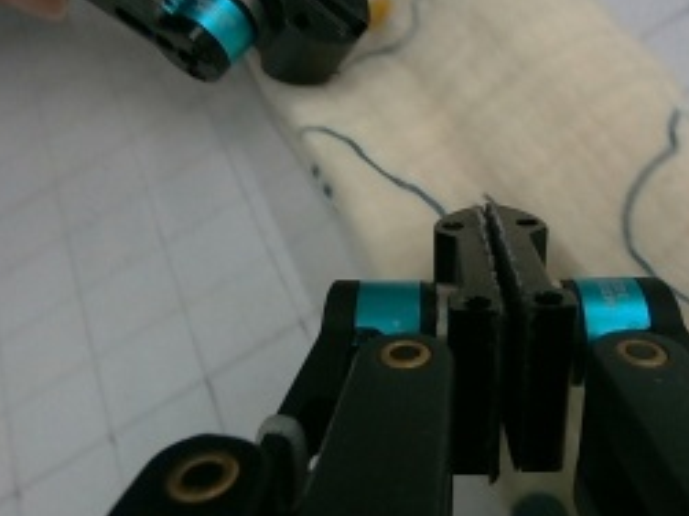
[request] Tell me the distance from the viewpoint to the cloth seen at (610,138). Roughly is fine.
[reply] It's 9 centimetres away.
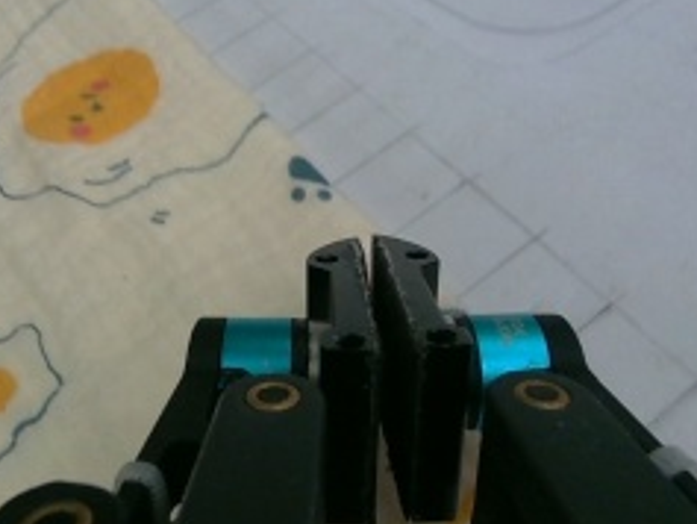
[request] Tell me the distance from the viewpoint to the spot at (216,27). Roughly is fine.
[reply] It's 18 centimetres away.
